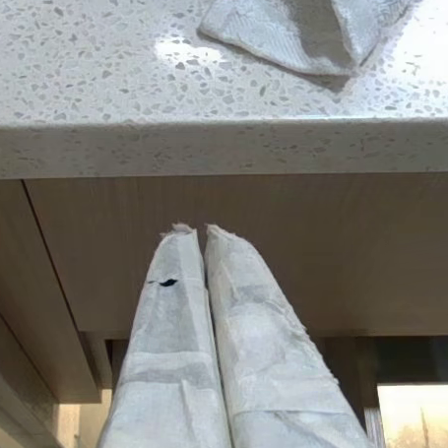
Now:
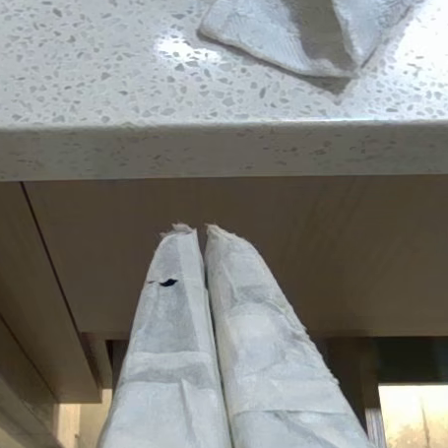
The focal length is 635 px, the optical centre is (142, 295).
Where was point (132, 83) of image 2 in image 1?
[133, 81]
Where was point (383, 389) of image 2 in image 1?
[382, 389]
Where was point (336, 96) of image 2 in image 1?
[335, 94]
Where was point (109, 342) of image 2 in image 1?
[109, 341]
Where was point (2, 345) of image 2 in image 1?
[2, 344]
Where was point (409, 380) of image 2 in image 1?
[407, 380]
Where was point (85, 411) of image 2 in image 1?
[84, 411]
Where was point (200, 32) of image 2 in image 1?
[200, 31]
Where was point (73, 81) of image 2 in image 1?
[74, 79]
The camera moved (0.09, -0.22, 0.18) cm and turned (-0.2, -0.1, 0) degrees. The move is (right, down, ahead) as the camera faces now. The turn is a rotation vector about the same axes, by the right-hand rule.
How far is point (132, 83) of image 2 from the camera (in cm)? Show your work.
Match in image 1: (133, 81)
Lens distortion: small
With the camera's turn undone = (133, 81) rotated by (0.2, 0.1, 0) degrees = (134, 79)
Shift in y = 79 − 83 = -4 px, too small to triangulate
Depth ≈ 26.0 cm
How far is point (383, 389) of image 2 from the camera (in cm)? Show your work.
Match in image 1: (382, 389)
Lens distortion: small
With the camera's turn undone = (382, 389) rotated by (0.2, 0.1, 0) degrees = (383, 387)
Shift in y = 387 − 389 = -2 px, too small to triangulate
Depth ≈ 82.5 cm
